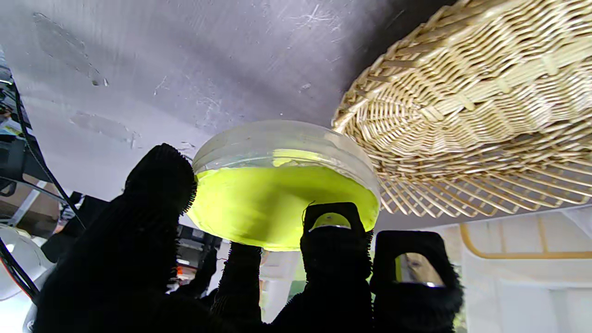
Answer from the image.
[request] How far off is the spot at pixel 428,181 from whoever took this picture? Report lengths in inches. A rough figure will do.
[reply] 12 inches.
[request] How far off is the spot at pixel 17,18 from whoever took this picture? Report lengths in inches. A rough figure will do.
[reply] 10 inches.
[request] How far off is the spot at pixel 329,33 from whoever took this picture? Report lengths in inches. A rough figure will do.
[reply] 8 inches.
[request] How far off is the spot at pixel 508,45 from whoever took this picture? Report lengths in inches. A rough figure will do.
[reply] 7 inches.
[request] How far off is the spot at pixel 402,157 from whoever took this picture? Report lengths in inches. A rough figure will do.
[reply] 12 inches.
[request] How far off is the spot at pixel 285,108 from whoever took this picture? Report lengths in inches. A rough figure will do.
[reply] 12 inches.
